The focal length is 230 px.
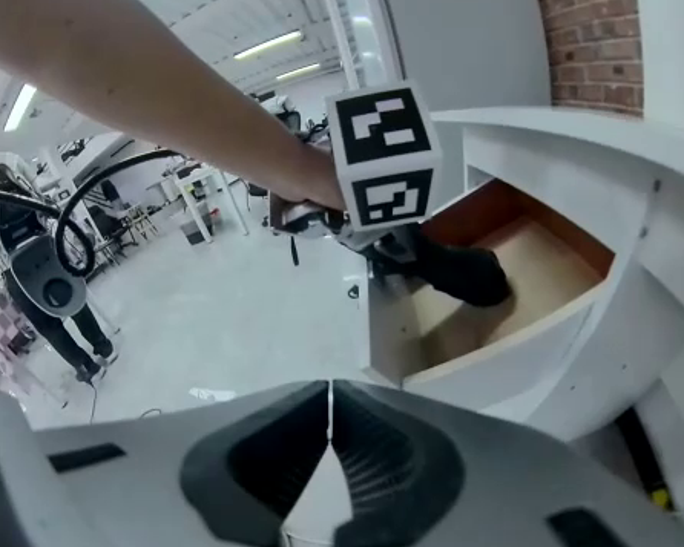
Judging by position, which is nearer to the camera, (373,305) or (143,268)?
(373,305)

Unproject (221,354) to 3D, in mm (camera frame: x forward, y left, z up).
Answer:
(1022, 585, -403)

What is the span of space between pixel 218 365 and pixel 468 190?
3.798ft

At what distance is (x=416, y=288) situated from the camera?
0.444 m

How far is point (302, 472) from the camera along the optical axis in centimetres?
8.4

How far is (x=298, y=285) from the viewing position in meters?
1.324

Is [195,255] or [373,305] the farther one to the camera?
[195,255]

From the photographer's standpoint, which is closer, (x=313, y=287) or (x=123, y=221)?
(x=313, y=287)

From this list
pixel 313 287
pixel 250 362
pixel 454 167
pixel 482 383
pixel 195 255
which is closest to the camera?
pixel 482 383

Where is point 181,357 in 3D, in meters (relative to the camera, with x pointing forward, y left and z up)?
(1.059, 0.860, -0.464)

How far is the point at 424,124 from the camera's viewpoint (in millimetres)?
121

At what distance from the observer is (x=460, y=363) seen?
192 millimetres

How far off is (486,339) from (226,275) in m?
1.758

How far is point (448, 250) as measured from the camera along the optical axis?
0.956 ft

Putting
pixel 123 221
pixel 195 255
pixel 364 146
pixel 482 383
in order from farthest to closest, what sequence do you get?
1. pixel 123 221
2. pixel 195 255
3. pixel 482 383
4. pixel 364 146

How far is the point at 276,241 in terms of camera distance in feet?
6.215

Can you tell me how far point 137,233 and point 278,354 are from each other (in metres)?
4.446

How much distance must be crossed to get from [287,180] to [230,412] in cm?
15.7

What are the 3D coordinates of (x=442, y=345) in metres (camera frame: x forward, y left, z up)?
(0.325, -0.150, -0.108)

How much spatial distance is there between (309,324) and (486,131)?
97.5 centimetres

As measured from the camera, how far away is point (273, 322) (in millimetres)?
1122

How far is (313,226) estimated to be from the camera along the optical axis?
0.226 meters

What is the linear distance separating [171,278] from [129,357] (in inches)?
37.58
